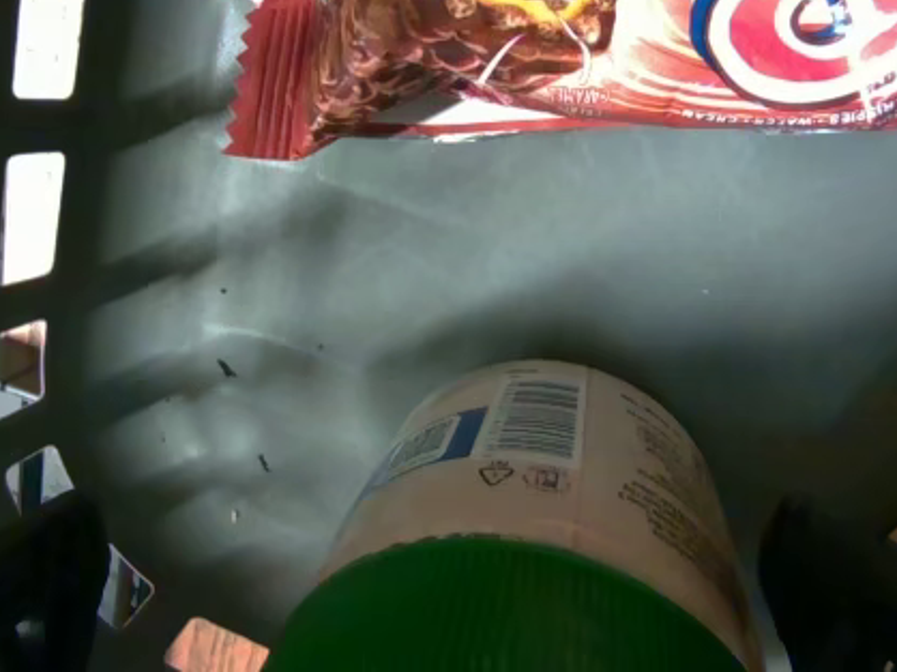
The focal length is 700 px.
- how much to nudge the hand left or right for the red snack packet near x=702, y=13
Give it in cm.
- 4.1 cm to the right
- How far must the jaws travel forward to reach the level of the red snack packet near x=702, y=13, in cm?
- 3.7 cm
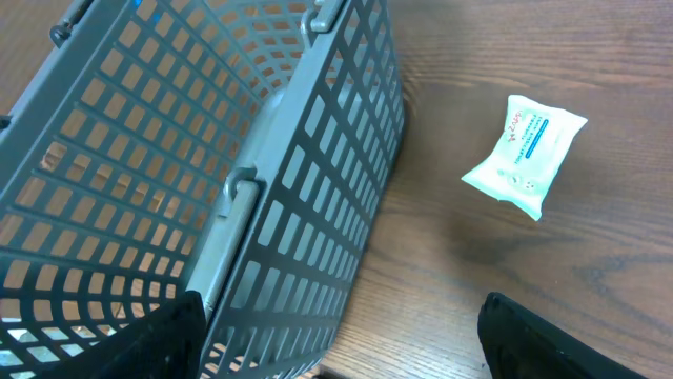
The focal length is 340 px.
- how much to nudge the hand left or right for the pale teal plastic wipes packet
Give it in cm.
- 18.6 cm to the right
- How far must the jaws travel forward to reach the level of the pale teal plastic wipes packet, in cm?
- 26.3 cm
